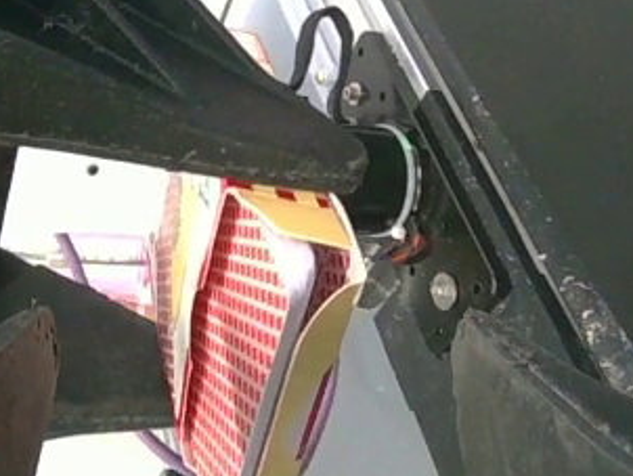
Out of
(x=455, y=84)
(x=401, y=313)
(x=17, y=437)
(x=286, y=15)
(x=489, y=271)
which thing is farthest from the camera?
(x=286, y=15)

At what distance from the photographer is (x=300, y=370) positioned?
0.458 feet

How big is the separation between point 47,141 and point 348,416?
44.2cm

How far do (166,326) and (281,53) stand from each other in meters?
0.475

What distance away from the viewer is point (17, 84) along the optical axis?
0.122 metres

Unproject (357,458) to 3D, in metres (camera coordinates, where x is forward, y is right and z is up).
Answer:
(0.538, 0.026, -0.142)

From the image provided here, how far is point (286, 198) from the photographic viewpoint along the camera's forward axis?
14.8cm

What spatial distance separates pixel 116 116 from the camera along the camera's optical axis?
5.21 inches

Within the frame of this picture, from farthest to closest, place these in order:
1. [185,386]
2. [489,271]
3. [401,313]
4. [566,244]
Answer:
[401,313]
[489,271]
[566,244]
[185,386]

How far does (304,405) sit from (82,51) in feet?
0.241

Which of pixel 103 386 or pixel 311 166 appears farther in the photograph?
pixel 103 386

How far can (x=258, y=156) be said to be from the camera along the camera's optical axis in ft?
0.469

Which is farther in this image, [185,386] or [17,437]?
[185,386]

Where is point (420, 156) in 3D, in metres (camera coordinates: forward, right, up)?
(0.457, 0.056, 0.045)

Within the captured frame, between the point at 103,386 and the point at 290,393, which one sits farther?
the point at 103,386

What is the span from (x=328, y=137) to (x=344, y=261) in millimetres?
30

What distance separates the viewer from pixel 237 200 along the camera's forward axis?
0.148 metres

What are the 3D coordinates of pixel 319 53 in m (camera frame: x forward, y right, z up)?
(0.562, 0.002, 0.126)

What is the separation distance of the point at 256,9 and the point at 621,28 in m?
0.387

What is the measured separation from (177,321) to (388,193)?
0.928ft

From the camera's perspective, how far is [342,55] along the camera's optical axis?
495mm

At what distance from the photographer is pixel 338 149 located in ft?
0.506

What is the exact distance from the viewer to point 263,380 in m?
0.142
